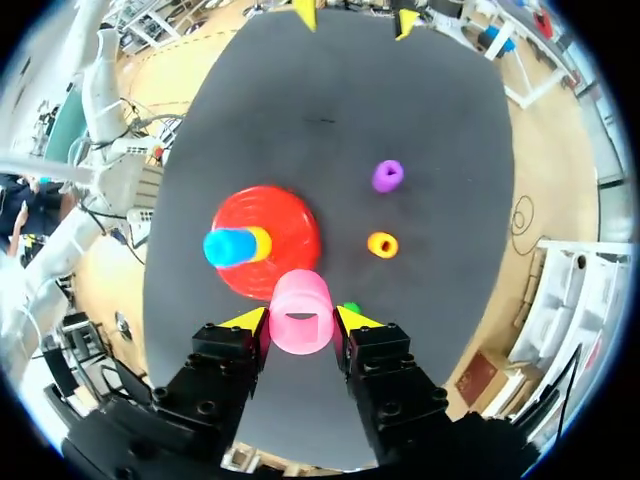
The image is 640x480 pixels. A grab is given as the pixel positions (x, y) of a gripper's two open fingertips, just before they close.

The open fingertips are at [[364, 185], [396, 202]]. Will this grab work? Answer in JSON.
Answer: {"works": false, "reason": "slips"}

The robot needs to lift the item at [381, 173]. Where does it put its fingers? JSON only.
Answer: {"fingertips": [[369, 167], [402, 190]]}

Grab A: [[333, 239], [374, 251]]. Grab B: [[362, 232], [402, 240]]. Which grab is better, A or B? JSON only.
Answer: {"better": "B", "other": "finger_hits_object"}

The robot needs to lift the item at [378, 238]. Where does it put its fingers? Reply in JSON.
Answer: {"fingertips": [[373, 260], [387, 227]]}

